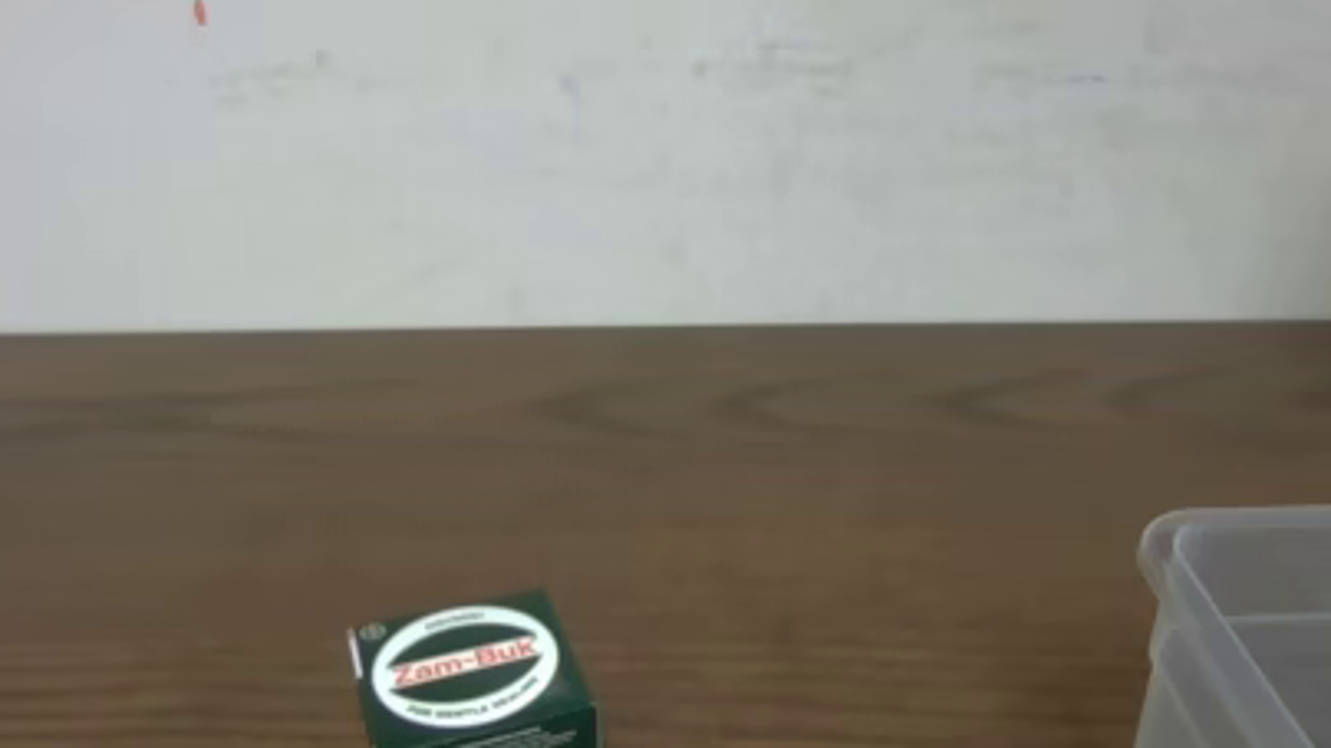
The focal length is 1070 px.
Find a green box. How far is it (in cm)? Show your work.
Pixel: (479, 703)
Endpoints: (368, 724), (582, 672)
Size in the image = √((582 - 368)² + (724 - 672)²) = 220 px
Real size ≈ 6.3 cm
Depth = focal length × real size / size in the image = 1070 × 6.3 / 220 = 30.6 cm
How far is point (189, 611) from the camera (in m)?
0.385
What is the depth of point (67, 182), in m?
0.551
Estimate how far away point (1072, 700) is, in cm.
35.8
